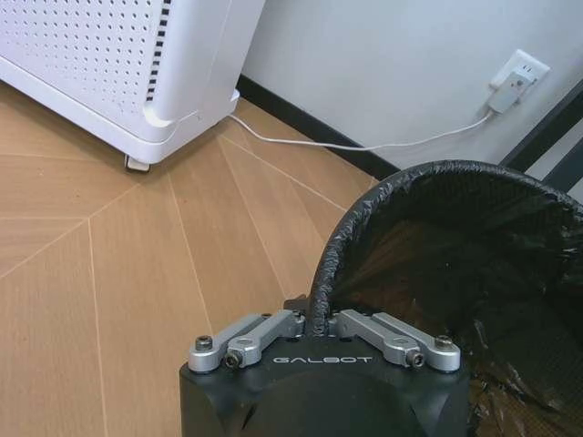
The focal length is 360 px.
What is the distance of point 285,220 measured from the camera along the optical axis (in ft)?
2.439

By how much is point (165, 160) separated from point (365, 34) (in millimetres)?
560

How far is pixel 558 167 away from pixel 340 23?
0.578 m

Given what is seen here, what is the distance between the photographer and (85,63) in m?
0.523

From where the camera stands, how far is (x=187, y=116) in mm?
617

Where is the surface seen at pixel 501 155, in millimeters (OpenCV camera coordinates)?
(524, -179, 895)

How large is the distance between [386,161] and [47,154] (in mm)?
790

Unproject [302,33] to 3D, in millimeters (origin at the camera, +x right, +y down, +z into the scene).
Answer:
(24, -488, 899)

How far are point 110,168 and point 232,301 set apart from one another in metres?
0.331

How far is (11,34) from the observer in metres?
0.536

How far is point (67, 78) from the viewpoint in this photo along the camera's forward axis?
0.547 m

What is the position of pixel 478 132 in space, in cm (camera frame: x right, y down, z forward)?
(46.1, -23.4, 88.6)

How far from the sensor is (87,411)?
1.258 feet

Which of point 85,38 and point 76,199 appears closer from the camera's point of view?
point 85,38

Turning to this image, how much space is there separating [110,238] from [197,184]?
21.3 centimetres

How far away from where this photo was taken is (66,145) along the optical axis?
0.632 metres

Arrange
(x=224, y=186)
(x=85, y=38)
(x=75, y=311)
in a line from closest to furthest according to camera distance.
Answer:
(x=75, y=311)
(x=85, y=38)
(x=224, y=186)

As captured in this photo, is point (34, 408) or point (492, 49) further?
point (492, 49)

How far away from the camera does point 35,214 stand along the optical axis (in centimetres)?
51.6

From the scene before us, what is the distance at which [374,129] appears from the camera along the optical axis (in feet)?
3.181

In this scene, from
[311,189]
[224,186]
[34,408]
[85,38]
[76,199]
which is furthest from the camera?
[311,189]

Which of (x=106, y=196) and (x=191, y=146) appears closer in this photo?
(x=106, y=196)

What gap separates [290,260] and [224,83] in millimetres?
368
